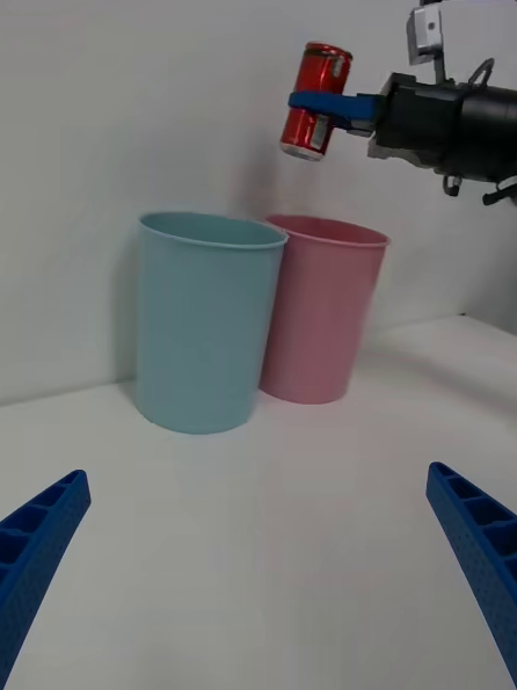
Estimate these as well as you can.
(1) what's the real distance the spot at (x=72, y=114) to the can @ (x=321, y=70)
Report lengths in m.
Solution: about 0.247 metres
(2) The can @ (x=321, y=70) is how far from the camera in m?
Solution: about 0.428 metres
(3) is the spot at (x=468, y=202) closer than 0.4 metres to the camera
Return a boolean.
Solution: false
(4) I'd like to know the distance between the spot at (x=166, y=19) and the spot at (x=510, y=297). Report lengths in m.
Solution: about 1.026 metres
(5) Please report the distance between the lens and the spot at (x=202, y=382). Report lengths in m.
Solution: about 0.472 metres
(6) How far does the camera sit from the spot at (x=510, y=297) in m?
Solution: about 1.151 metres
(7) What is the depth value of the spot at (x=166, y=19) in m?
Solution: about 0.473 metres
